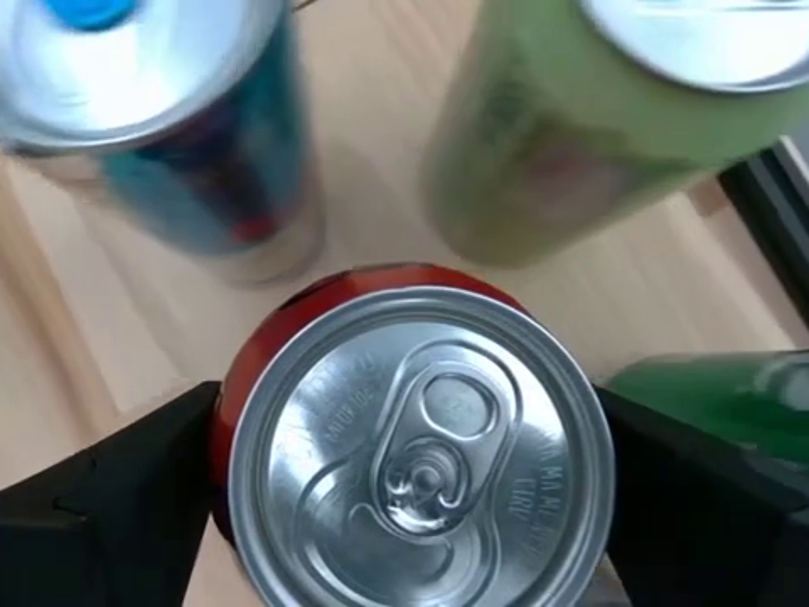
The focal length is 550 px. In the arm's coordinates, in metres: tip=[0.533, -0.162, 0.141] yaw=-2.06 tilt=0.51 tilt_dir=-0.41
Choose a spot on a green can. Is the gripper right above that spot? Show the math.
Green can: pixel (792, 403)
Going straight down, the gripper lands at: (403, 397)
Error right in the image: about 0.080 m
Error up in the image: about -0.001 m
Image right, in the arm's axes = (cos(yaw), sin(yaw)) = (cos(-2.06), sin(-2.06)) = (-0.470, -0.883)
Image up, in the arm's axes = (-sin(yaw), cos(yaw)) = (0.883, -0.470)
Move = error right * image right + error up * image up = 0.080 * (-0.470, -0.883) + (-0.001) * (0.883, -0.470) = (-0.038, -0.070) m
Target = tip + move = (0.533, -0.162) + (-0.038, -0.070) = (0.495, -0.232) m
Length of the move = sqrt((-0.038)^2 + (-0.070)^2) = 0.080 m
Lined up (within 0.02 m)? 0.080 >= 0.02, so no
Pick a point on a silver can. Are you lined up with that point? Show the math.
Silver can: pixel (422, 462)
Going straight down, the gripper lands at: (403, 397)
Error right in the image: about 0.001 m
Error up in the image: about -0.008 m
Image right, in the arm's axes = (cos(yaw), sin(yaw)) = (cos(-2.06), sin(-2.06)) = (-0.470, -0.883)
Image up, in the arm's axes = (-sin(yaw), cos(yaw)) = (0.883, -0.470)
Move = error right * image right + error up * image up = 0.001 * (-0.470, -0.883) + (-0.008) * (0.883, -0.470) = (-0.008, 0.003) m
Target = tip + move = (0.533, -0.162) + (-0.008, 0.003) = (0.525, -0.159) m
Length of the move = sqrt((-0.008)^2 + 0.003^2) = 0.009 m
Lined up (within 0.02 m)? 0.009 < 0.02, so yes
